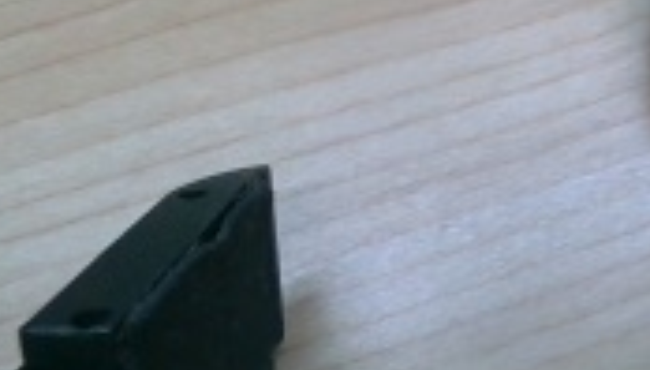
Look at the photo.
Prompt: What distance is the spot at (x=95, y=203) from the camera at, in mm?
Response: About 121 mm.

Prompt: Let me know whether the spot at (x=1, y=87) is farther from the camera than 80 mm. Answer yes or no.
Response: Yes

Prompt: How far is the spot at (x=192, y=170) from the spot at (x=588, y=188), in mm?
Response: Around 56 mm.

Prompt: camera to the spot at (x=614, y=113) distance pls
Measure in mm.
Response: 113 mm.

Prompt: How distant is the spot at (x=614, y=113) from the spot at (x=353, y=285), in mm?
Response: roughly 45 mm

